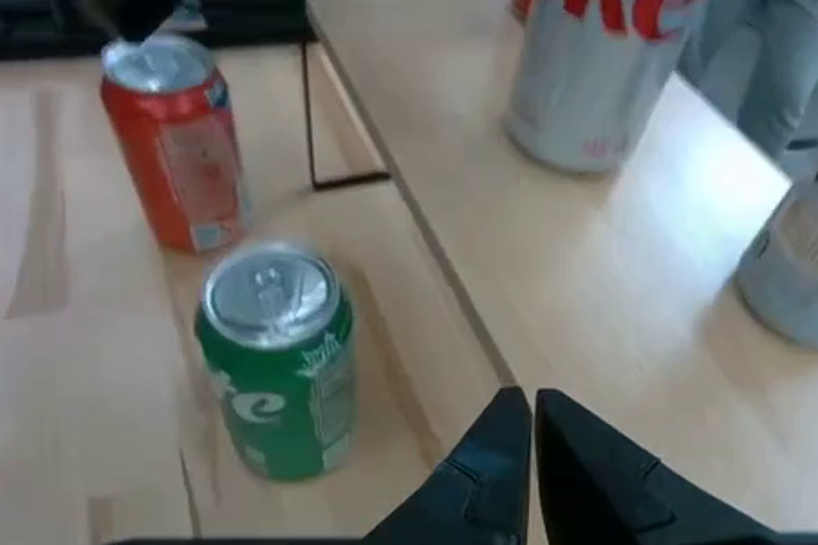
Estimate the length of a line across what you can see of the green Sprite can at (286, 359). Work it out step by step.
Physical size ≈ 5.8 cm
Opposite edges: (212, 384), (351, 338)
Apparent size = √((351 - 212)² + (384 - 338)²) = 146 px
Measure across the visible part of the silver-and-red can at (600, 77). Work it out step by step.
Physical size ≈ 6.2 cm
Opposite edges: (520, 60), (660, 90)
Apparent size = √((660 - 520)² + (90 - 60)²) = 143 px
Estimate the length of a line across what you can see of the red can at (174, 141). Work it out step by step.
Physical size ≈ 6.2 cm
Opposite edges: (125, 158), (232, 123)
Apparent size = √((232 - 125)² + (158 - 123)²) = 113 px
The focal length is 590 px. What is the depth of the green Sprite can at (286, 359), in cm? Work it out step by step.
Depth = focal length · physical size / apparent size = 590 · 5.8 / 146 = 23.4 cm
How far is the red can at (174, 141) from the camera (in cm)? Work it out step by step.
Depth = focal length · physical size / apparent size = 590 · 6.2 / 113 = 32.4 cm
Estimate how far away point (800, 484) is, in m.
0.193
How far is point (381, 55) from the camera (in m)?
0.310
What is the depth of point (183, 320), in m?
0.359
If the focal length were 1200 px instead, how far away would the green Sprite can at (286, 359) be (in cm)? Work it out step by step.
Depth = focal length · physical size / apparent size = 1200 · 5.8 / 146 = 47.7 cm
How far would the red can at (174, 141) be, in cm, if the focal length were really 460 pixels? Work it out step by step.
Depth = focal length · physical size / apparent size = 460 · 6.2 / 113 = 25.2 cm
